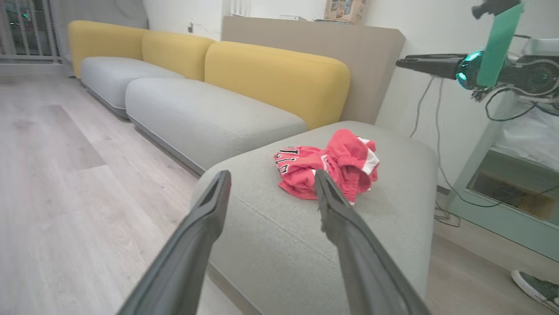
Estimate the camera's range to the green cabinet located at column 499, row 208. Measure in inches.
Somewhere near 40.8in.

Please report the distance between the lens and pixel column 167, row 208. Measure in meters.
Estimated at 0.866m.

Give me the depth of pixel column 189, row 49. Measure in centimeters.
Somewhere near 180.7cm.

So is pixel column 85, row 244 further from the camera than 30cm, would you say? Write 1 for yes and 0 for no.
1

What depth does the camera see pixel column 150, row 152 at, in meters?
Close to 1.250m.

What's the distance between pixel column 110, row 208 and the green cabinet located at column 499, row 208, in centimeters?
Straight line: 180.3cm.

